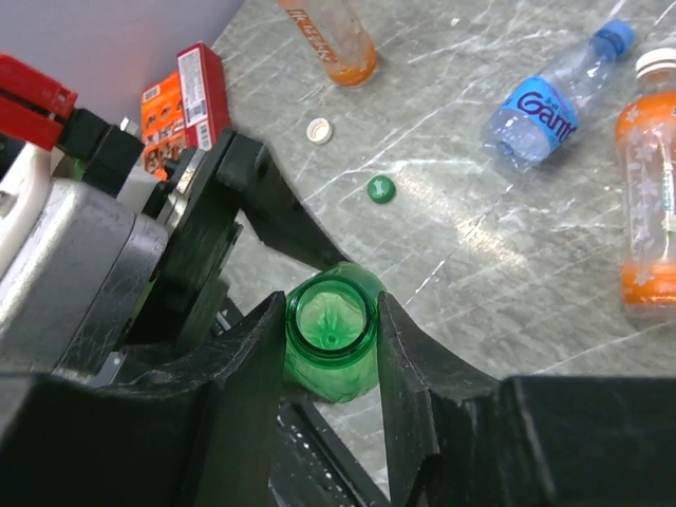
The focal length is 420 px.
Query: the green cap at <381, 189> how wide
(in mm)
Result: The green cap at <381, 189>: about 31 millimeters.
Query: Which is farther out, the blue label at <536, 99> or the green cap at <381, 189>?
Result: The green cap is further.
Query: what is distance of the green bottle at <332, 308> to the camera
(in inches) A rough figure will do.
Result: I'd estimate 6 inches.
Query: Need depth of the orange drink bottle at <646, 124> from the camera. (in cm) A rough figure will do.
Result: The camera is 33 centimeters from the orange drink bottle at <646, 124>.
